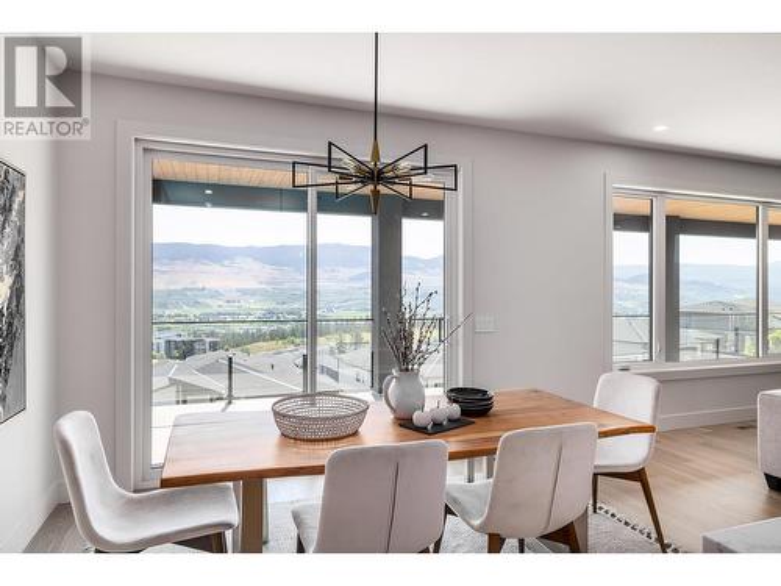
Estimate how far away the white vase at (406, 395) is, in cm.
216.0
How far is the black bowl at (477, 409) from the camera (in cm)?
221.7
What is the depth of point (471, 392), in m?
2.346
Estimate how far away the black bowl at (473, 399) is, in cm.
223.1
